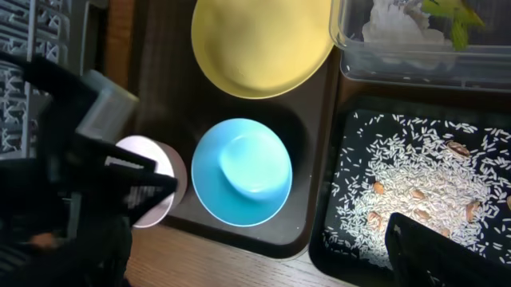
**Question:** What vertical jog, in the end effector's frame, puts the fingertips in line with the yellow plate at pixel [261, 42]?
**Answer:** up by 0.051 m

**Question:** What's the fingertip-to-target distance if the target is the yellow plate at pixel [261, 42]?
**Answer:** 0.278 m

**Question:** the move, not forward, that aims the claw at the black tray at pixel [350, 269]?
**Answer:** right by 0.106 m, down by 0.174 m

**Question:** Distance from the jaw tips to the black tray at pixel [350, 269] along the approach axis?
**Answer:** 0.128 m

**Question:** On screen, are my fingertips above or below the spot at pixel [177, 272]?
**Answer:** above

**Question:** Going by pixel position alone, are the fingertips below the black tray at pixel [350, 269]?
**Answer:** no

